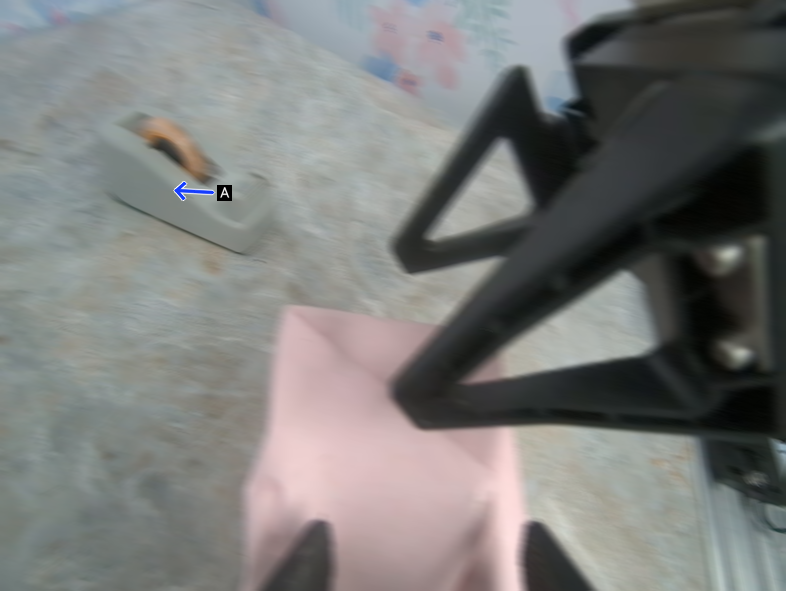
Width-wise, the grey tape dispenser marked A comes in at 7cm.
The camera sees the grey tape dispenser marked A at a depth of 28cm.
